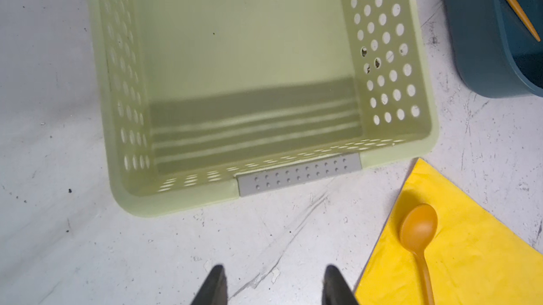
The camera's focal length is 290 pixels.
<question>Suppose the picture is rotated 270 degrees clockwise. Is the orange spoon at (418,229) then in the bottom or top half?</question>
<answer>top</answer>
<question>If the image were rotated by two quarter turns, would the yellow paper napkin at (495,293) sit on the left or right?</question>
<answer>left</answer>
